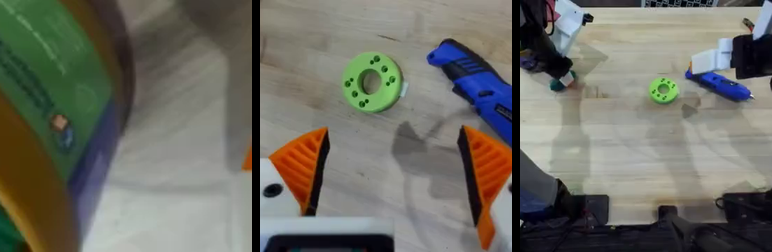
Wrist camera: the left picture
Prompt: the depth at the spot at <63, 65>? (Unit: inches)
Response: 6.0 in

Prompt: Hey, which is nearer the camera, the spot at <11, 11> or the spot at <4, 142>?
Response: the spot at <4, 142>

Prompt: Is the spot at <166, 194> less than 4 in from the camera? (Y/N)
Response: N

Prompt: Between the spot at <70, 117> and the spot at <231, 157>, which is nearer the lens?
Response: the spot at <70, 117>

